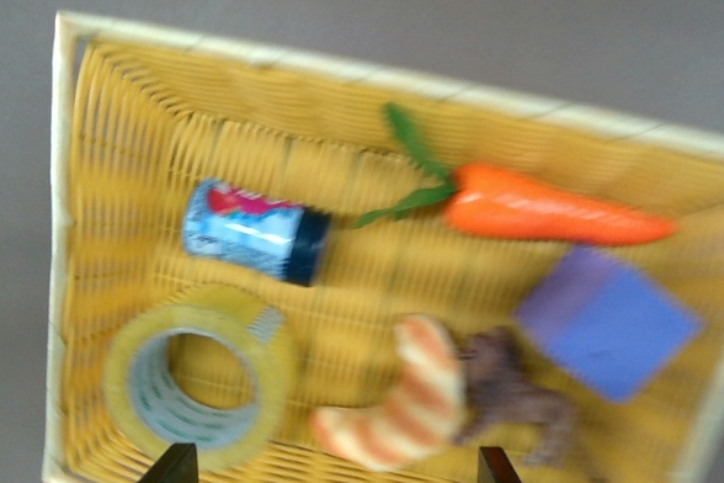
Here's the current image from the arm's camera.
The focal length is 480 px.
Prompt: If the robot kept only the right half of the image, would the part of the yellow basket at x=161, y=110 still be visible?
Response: no

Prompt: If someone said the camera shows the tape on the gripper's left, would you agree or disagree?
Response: agree

